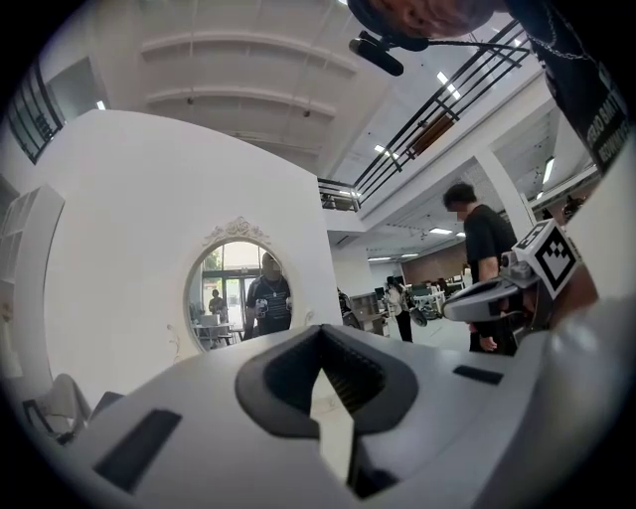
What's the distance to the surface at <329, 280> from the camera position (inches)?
30.5 inches

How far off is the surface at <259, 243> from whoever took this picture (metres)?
0.639 metres

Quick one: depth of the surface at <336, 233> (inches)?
117.4 inches

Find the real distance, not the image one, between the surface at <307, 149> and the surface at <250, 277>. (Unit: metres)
5.130 metres

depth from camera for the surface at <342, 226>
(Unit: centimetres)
291.0 centimetres

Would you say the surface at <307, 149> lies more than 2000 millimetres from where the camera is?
yes

